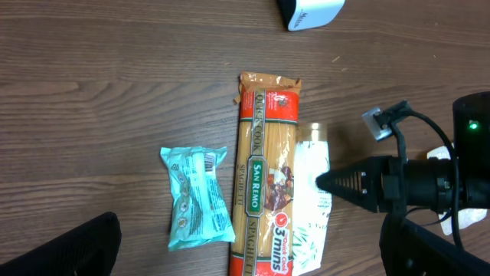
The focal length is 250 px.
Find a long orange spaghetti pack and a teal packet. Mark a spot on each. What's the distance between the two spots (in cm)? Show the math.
Long orange spaghetti pack: pixel (261, 257), depth: about 31.0 cm
Teal packet: pixel (201, 221), depth: about 30.7 cm
Offset across the image: about 8.7 cm
Depth offset = 31.0 - 30.7 = 0.3 cm
Total distance = sqrt(offset across the image^2 + depth offset^2) = sqrt(8.7^2 + 0.3^2) = 8.7 cm
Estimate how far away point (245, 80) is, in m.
0.37
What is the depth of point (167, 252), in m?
0.32
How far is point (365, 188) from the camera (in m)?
0.30
